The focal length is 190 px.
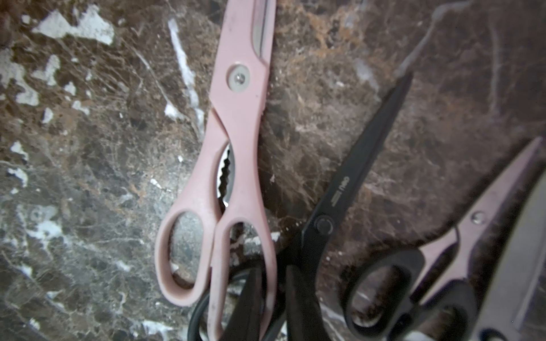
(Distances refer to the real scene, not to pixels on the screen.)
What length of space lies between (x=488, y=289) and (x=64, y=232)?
0.235 metres

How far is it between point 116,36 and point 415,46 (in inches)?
5.84

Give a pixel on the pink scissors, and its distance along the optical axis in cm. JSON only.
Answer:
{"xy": [236, 129], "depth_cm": 9.1}

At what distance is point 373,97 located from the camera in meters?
0.090

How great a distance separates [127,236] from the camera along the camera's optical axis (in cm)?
11.4

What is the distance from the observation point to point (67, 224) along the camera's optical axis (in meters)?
0.119

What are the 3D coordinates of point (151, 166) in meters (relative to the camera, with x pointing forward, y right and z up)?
(0.107, -0.067, 0.002)

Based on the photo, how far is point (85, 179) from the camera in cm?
11.3

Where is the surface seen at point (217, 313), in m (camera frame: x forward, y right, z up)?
(0.101, -0.028, -0.070)

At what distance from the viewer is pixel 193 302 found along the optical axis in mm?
110

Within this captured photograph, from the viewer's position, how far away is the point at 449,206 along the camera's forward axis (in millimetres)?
92

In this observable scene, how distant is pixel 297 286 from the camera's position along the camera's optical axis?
0.081 meters

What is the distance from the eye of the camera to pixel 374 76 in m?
0.089

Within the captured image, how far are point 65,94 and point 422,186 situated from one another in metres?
0.196

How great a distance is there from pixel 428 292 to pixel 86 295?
20.1cm
